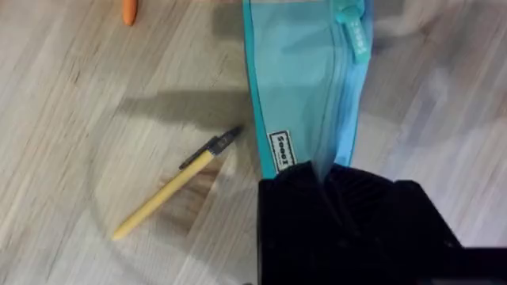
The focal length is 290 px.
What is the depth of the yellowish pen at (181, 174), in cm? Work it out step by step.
Actual size ~ 14.8 cm
Edges: (112, 235), (239, 125)
Size in the image = sqrt((239 - 112)**2 + (235 - 125)**2) = 168 px
Distance from the camera = focal length * actual size / size in the image = 290 * 14.8 / 168 = 25.5 cm
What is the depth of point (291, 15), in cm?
22.2
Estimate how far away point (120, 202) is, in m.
0.256
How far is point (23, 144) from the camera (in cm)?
24.7
